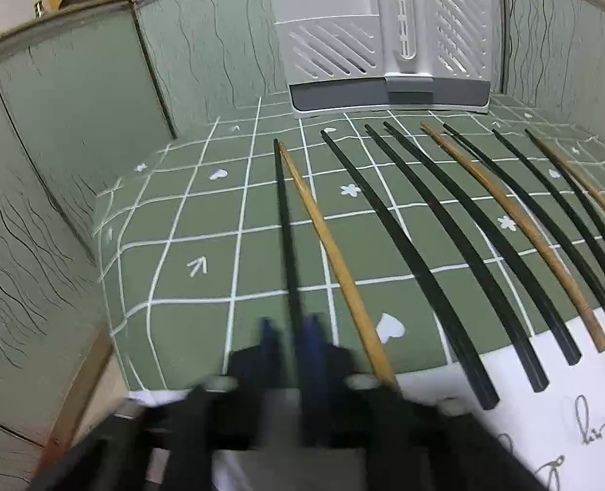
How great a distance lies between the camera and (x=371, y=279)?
0.14 metres

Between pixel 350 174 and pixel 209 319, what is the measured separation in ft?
0.46

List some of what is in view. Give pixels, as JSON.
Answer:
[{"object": "ledge", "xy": [59, 26]}]

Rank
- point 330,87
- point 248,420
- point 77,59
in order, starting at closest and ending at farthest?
point 248,420 → point 330,87 → point 77,59

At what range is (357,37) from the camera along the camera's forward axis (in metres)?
0.24

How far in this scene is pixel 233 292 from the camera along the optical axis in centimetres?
14.9

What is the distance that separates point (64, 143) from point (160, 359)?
0.60 m

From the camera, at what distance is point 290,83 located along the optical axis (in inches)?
10.98

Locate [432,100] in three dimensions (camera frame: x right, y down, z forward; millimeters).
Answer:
(146, -163, 284)

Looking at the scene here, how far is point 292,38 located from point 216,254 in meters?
0.23

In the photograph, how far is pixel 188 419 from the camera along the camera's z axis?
2.43 inches

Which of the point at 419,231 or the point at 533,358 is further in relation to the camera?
the point at 419,231

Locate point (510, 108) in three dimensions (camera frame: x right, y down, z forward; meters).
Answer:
(0.292, -0.192, 0.309)

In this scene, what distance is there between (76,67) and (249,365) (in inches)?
28.71

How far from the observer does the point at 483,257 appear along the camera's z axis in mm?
143

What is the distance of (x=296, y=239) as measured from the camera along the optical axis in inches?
6.73

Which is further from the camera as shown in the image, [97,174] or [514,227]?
[97,174]

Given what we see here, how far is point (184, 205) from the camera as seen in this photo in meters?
0.21
